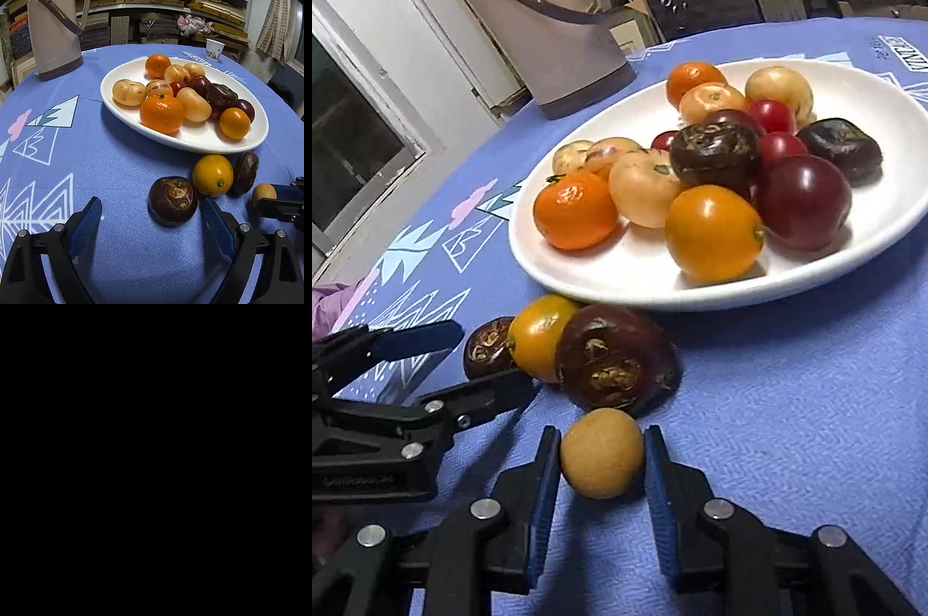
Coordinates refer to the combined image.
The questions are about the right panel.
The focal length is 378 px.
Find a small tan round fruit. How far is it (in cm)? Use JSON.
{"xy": [601, 461], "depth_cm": 11.1}
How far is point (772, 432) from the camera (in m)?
0.11
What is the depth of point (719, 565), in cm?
6.5
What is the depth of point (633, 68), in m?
0.46
